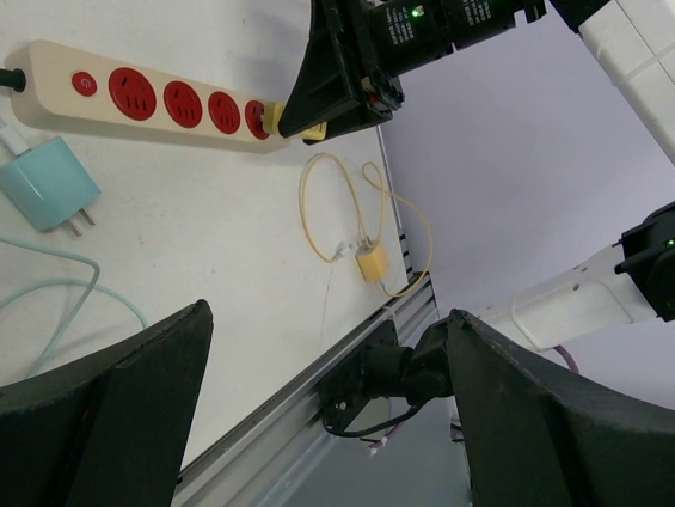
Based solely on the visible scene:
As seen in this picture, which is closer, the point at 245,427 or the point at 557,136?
the point at 245,427

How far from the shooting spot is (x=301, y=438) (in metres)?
0.493

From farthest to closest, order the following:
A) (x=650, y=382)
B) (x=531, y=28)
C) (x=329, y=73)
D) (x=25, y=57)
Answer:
(x=650, y=382) > (x=531, y=28) > (x=329, y=73) > (x=25, y=57)

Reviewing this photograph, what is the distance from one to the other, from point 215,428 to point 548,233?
1.878 ft

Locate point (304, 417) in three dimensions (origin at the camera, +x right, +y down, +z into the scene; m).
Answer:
(-0.036, 0.176, 0.499)

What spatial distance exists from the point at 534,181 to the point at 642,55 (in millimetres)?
420

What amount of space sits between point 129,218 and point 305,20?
1.238 feet

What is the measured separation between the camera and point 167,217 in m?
0.381

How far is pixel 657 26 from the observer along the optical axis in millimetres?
297

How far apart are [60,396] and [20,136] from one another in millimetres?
264

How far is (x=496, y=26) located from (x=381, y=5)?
90mm

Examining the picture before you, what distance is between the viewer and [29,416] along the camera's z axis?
66 mm

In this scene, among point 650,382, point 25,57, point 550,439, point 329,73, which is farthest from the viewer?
point 650,382

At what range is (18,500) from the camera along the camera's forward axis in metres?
0.065

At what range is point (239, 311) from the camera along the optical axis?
1.435ft

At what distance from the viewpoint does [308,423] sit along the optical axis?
50.6cm

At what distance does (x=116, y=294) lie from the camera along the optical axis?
33.4cm

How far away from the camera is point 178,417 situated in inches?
4.79

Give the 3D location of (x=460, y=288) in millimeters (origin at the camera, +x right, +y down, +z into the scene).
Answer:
(217, 63, 820)

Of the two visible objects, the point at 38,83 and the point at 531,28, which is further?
the point at 531,28

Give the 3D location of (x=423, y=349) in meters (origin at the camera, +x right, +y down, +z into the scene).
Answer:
(0.097, 0.108, 0.523)

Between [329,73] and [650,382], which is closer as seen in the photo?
[329,73]

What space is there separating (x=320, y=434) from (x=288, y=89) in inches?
15.55
